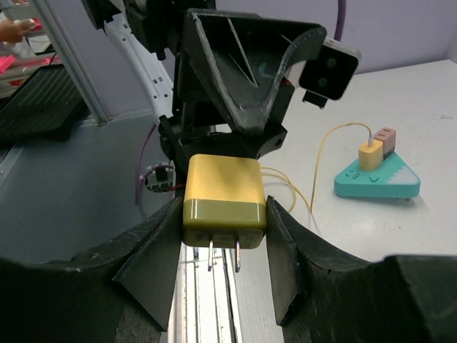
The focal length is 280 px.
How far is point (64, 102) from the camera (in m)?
0.815
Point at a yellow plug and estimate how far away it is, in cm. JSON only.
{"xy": [370, 157], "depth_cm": 48.6}
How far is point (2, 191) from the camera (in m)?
0.640
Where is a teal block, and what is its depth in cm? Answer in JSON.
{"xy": [393, 180], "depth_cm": 47.0}
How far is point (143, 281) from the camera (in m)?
0.083
